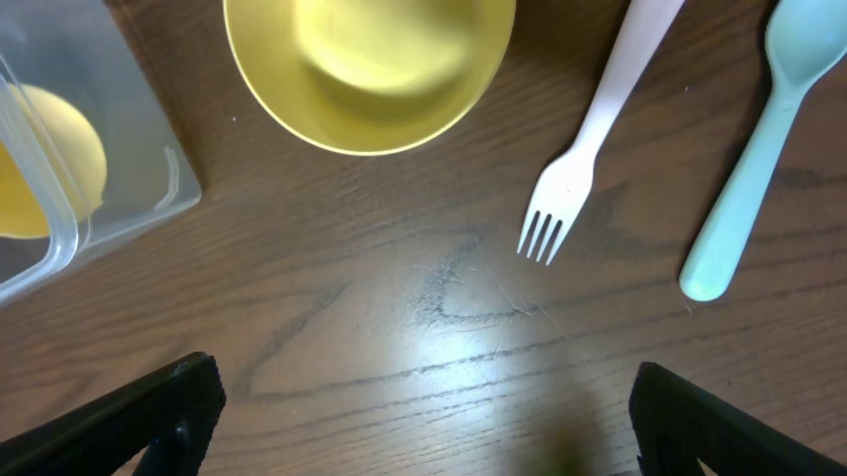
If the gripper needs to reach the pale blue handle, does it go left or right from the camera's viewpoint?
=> Right.
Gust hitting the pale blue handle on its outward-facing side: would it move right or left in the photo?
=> Left.
